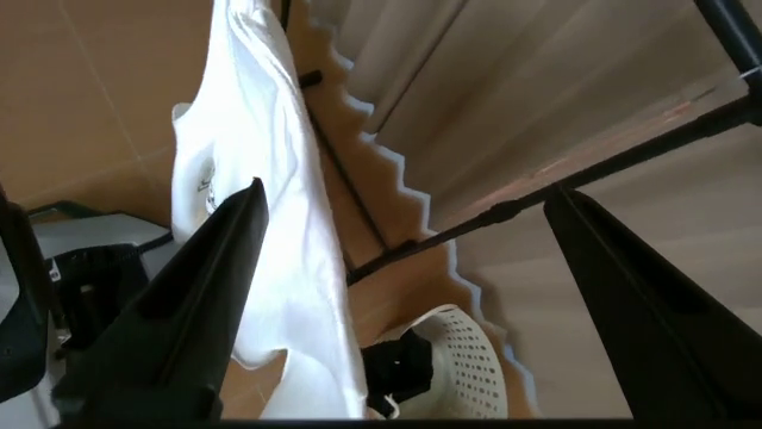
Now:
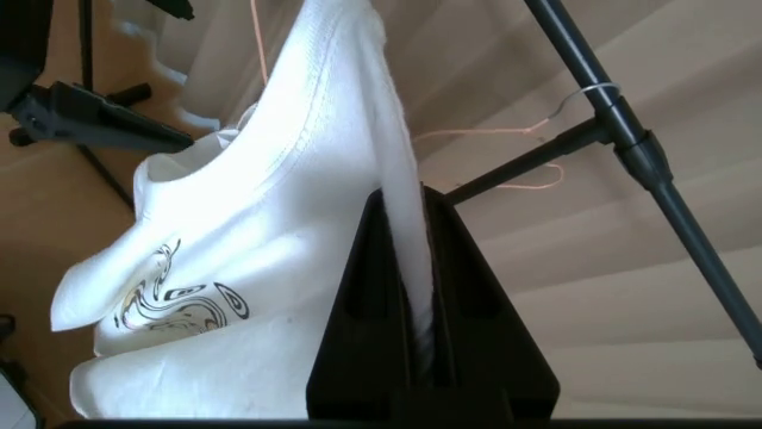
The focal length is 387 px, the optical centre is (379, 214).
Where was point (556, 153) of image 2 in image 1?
[692, 137]
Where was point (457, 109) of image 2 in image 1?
[608, 100]
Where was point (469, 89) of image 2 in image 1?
[624, 79]
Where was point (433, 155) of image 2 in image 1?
[576, 149]
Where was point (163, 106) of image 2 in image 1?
[329, 90]
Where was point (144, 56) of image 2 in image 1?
[325, 46]
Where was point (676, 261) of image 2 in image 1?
out of view
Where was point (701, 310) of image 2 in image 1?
out of view
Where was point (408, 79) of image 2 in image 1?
[559, 68]
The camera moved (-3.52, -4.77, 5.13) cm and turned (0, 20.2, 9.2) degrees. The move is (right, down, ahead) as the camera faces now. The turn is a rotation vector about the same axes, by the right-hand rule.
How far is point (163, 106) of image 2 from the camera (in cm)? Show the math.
Match in image 1: (329, 90)
Lens distortion: small
Without the rotation = (329, 90) rotated by (0, -20.2, -9.2) degrees = (154, 97)
Parallax in x = 154 - 163 = -9 px, too small to triangulate
Estimated depth: about 120.7 cm
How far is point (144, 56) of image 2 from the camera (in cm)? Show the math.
Match in image 1: (325, 46)
Lens distortion: small
Without the rotation = (325, 46) rotated by (0, -20.2, -9.2) degrees = (141, 47)
Parallax in y = 47 - 56 = -9 px, too small to triangulate
Estimated depth: about 121.5 cm
